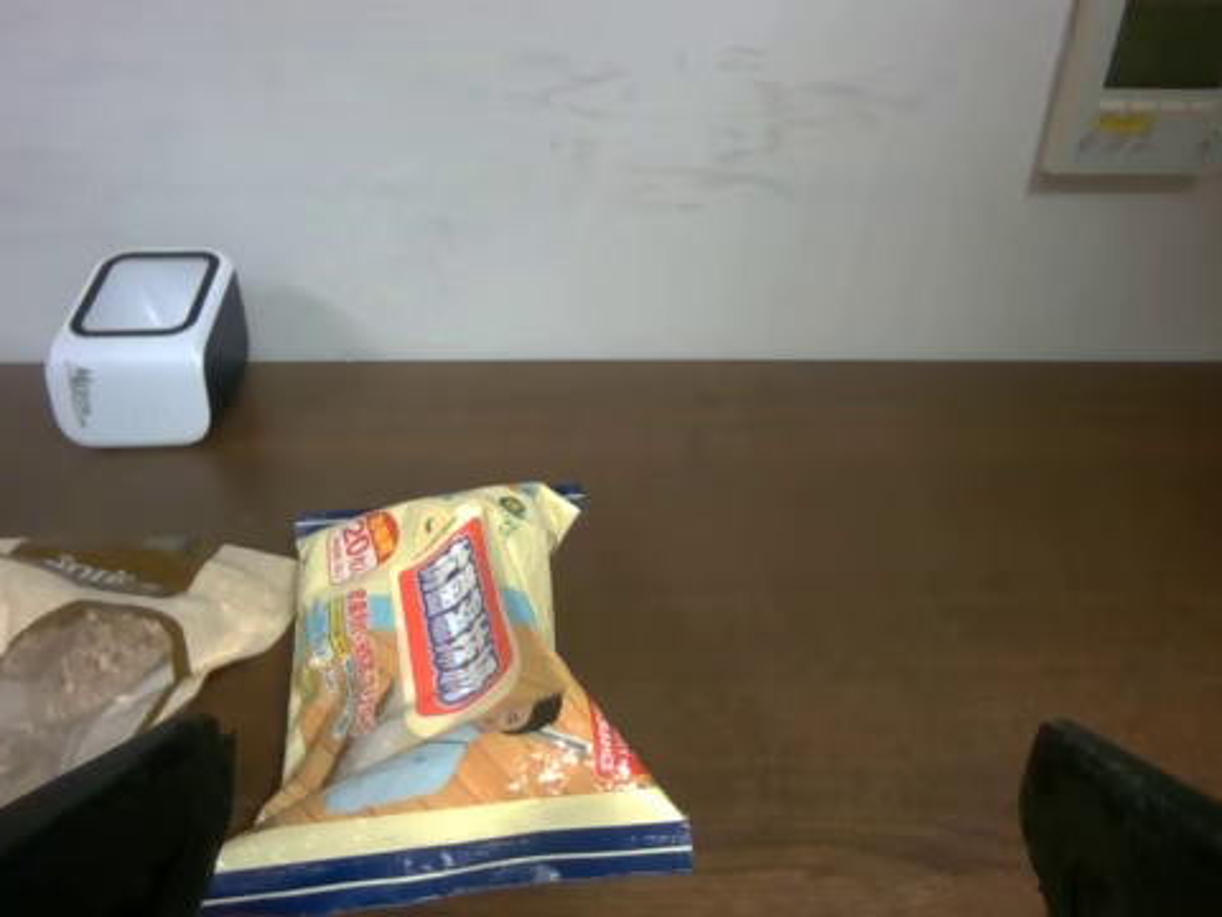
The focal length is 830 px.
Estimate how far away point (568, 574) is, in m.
0.404
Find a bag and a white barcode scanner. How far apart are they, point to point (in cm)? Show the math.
Bag: pixel (469, 785), depth ≈ 23.3 cm
White barcode scanner: pixel (148, 355), depth ≈ 48.1 cm
Offset in the image plane ≈ 27.9 cm
Depth offset = 48.1 − 23.3 = 24.8 cm
Total distance = √(offset in the image plane² + depth offset²) = √(27.9² + 24.8²) = 37.3 cm
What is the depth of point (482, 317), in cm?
62.7
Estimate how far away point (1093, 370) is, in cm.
64.9
